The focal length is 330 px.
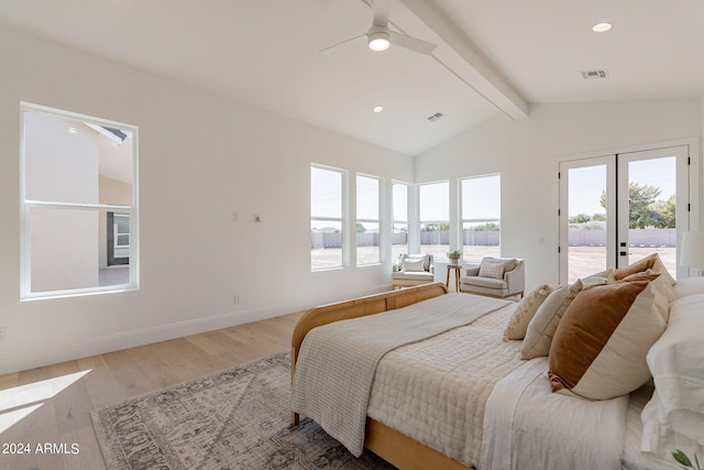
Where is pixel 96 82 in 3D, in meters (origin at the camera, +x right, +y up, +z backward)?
(-2.47, 1.47, -3.21)

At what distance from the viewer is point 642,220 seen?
4469 millimetres

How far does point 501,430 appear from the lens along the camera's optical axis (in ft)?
3.82

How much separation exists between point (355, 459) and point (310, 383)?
456 mm

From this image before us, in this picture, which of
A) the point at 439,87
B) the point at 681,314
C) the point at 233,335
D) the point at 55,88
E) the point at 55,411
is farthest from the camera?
the point at 439,87

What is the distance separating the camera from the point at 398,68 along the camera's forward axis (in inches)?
158

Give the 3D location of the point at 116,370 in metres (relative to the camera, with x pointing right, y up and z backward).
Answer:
(-2.04, -1.17, -2.88)

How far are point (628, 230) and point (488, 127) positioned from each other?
2.66 m

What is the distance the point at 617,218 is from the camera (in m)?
4.66

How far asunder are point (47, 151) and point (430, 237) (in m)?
5.99

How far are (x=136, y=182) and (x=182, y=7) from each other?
1.74 m

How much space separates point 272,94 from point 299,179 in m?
1.26

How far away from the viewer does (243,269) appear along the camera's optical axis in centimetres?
435

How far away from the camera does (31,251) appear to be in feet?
9.93

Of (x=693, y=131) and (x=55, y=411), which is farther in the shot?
(x=693, y=131)

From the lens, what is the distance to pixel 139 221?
3.48 metres

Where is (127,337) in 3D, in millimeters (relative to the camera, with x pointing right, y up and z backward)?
(-2297, -1045, -3396)

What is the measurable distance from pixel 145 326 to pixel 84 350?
53cm

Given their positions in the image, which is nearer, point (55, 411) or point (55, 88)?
point (55, 411)

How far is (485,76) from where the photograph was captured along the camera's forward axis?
152 inches

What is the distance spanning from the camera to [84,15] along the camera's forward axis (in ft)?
8.93

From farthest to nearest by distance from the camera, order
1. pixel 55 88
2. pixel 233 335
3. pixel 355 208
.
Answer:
pixel 355 208
pixel 233 335
pixel 55 88
